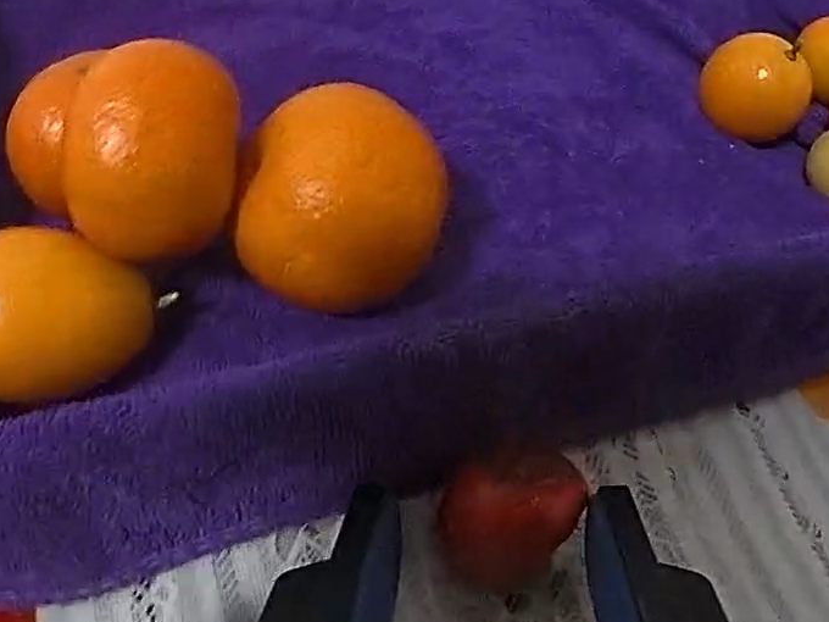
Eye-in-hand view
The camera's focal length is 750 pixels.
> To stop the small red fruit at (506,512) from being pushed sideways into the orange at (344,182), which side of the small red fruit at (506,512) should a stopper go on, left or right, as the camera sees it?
left
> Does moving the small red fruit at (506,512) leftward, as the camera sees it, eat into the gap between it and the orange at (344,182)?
yes
